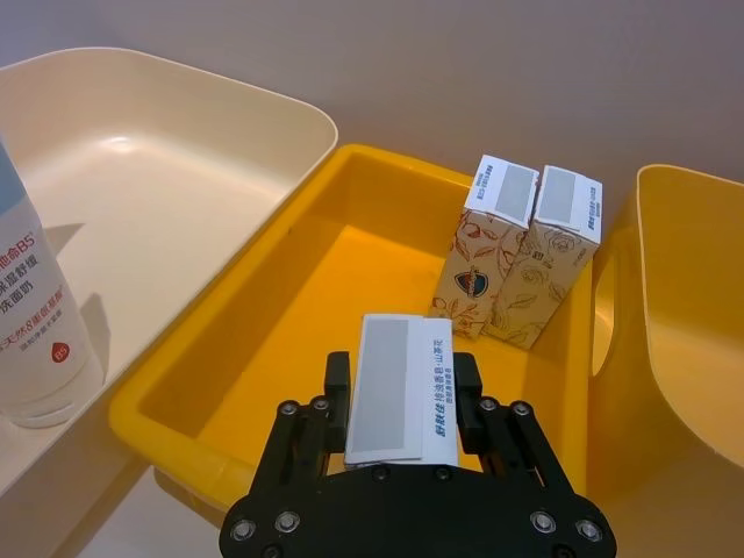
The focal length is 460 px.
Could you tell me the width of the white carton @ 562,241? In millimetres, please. 34 mm
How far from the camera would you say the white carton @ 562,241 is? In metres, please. 0.235 m
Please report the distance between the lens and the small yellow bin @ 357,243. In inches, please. 14.0 in
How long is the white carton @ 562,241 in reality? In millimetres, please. 111 mm
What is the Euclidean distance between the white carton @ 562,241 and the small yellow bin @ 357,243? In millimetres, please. 163 mm
